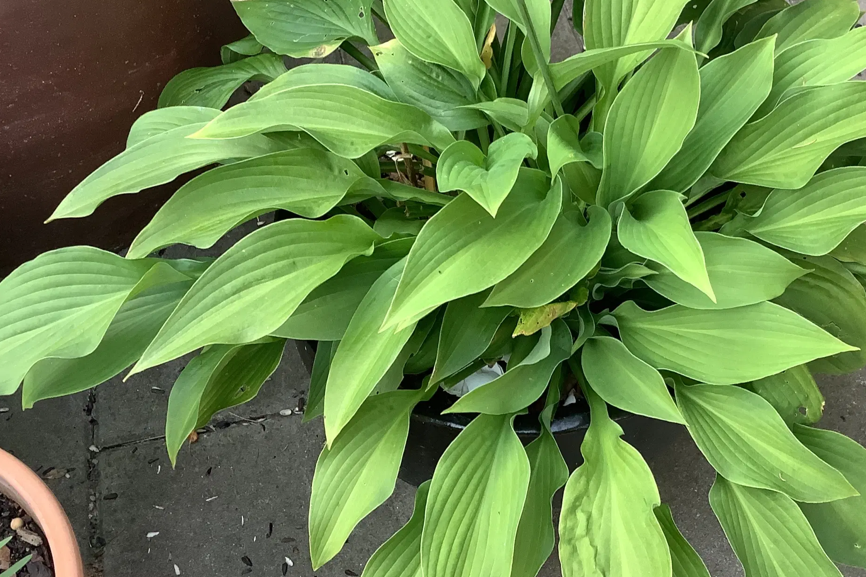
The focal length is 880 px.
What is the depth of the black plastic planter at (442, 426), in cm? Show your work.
Edge pixels: (301, 359), (589, 421)
True span: about 34.7 cm
Apparent span = sqrt((589 - 301)^2 + (421 - 359)^2) = 295 px
Depth = focal length * true span / apparent span = 880 * 34.7 / 295 = 103.5 cm
